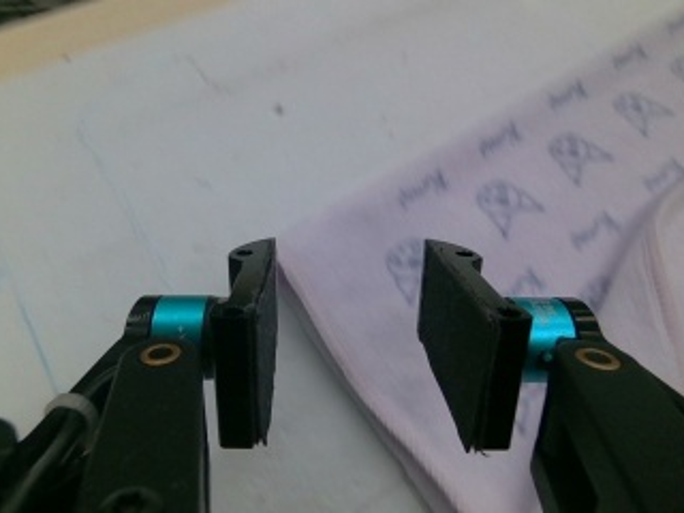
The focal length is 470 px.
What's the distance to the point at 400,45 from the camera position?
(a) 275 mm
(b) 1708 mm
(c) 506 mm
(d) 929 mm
(a) 275 mm
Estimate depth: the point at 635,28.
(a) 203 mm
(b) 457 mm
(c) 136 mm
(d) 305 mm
(d) 305 mm
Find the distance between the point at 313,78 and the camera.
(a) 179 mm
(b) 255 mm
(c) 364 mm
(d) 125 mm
(b) 255 mm
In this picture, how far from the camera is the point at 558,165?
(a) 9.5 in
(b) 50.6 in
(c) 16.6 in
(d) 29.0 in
(a) 9.5 in
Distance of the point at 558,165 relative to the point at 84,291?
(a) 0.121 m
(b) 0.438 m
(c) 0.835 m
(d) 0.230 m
(d) 0.230 m
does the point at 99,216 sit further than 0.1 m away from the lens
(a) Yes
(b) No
(a) Yes
